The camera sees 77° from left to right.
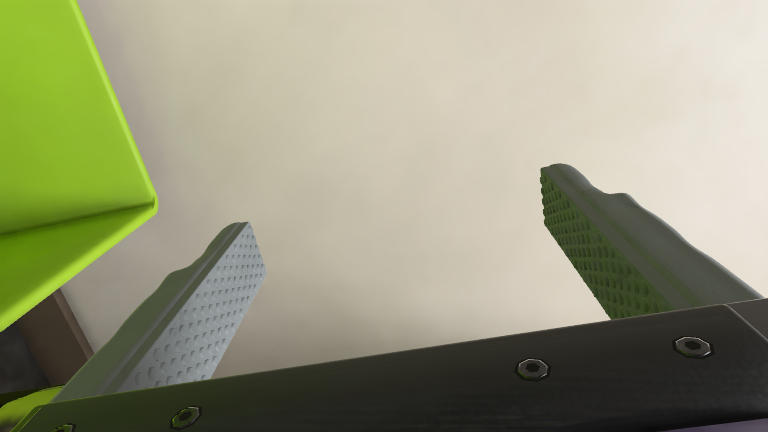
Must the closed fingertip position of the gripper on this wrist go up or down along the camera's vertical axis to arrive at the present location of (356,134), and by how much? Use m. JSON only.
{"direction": "up", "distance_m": 0.117}

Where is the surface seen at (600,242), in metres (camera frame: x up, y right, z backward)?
(-0.007, 0.055, -0.122)

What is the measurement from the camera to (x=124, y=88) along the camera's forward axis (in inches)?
26.21

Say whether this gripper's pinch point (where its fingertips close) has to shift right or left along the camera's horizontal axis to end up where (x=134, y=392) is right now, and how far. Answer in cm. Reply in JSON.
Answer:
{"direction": "left", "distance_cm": 4.6}

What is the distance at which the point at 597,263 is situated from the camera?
12.6 centimetres

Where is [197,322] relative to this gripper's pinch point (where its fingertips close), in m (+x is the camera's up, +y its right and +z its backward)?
(-0.027, -0.057, 0.049)

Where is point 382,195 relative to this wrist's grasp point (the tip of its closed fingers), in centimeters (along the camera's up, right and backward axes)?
(3.3, -0.7, -52.1)

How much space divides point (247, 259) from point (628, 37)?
2.015 ft

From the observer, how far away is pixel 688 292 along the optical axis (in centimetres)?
9.0

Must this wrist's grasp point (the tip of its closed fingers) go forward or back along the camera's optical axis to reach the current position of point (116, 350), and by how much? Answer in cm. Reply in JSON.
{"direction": "back", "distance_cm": 7.1}

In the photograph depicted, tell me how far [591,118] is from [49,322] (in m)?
0.899

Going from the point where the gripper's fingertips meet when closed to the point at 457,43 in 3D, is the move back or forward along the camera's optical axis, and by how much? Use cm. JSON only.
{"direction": "forward", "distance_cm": 43.8}

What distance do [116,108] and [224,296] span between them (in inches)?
22.11

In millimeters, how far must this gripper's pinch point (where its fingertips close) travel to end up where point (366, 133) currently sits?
503

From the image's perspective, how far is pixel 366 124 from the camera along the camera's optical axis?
2.194 feet

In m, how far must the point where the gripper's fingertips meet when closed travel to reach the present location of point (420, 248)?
0.554

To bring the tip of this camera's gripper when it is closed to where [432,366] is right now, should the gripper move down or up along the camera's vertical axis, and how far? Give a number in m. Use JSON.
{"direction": "down", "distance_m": 0.019}

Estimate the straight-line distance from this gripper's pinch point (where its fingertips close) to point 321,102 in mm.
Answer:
508

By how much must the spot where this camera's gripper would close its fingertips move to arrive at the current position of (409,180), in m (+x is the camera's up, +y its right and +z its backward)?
(0.054, 0.032, -0.510)

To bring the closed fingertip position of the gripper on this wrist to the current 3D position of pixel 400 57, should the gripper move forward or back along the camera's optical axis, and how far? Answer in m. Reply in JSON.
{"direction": "forward", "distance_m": 0.448}
